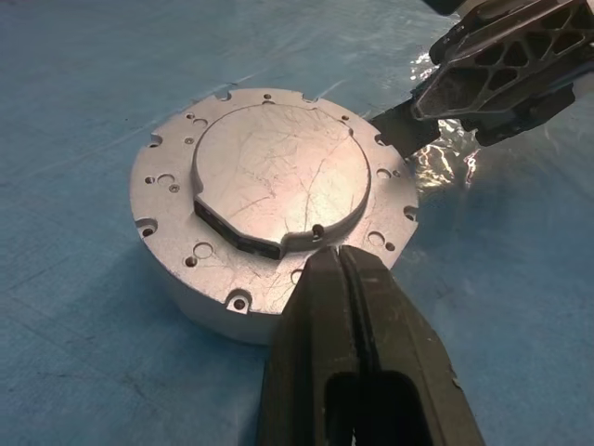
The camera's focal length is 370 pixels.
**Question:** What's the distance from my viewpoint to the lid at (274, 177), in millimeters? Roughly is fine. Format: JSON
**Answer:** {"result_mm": 110}

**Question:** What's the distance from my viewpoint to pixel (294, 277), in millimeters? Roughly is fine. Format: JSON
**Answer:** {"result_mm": 101}

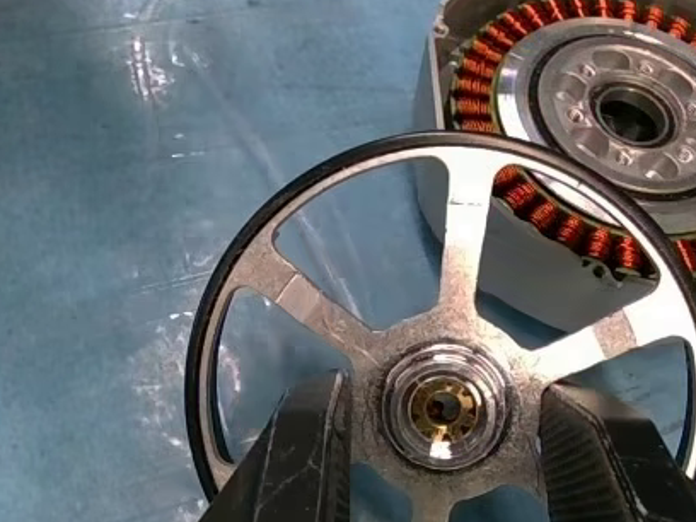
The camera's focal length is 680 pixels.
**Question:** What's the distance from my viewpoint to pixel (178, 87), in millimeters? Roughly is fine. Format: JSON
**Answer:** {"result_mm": 180}

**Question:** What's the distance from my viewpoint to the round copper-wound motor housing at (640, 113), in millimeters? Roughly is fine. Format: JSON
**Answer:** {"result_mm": 146}

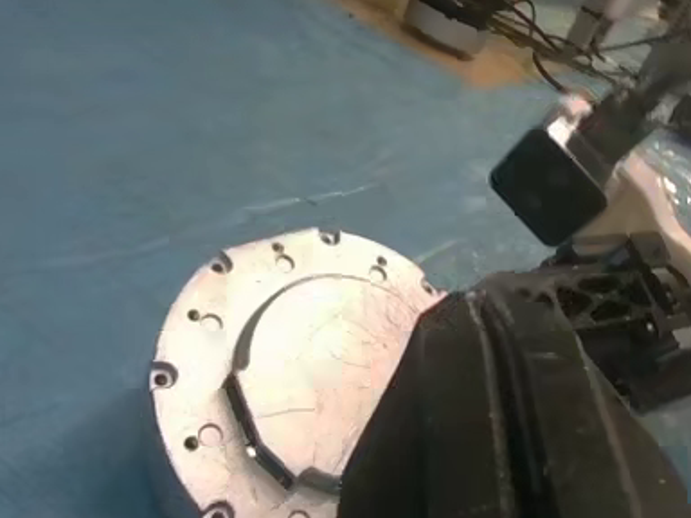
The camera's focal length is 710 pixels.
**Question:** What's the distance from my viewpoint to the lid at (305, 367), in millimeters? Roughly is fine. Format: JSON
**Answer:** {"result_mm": 180}

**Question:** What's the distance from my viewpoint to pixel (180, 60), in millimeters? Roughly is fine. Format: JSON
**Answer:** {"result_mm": 432}

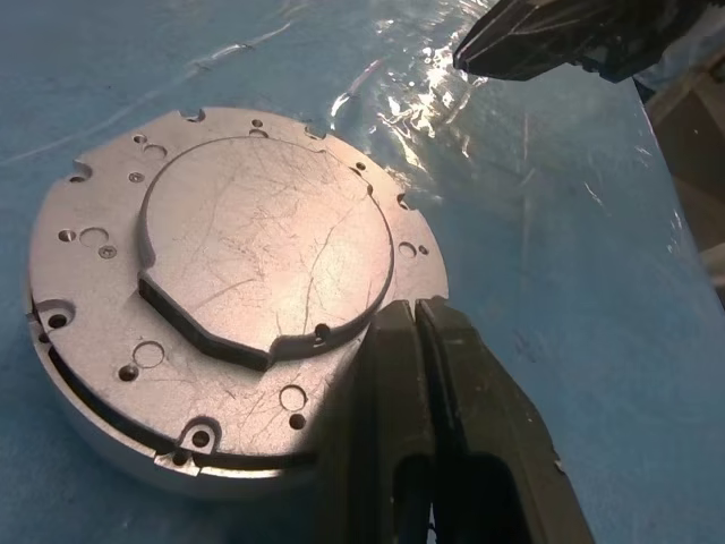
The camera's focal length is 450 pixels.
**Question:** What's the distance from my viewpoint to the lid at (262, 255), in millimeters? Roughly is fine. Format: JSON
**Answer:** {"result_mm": 93}

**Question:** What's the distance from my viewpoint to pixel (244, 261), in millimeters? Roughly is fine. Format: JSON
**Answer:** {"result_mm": 90}

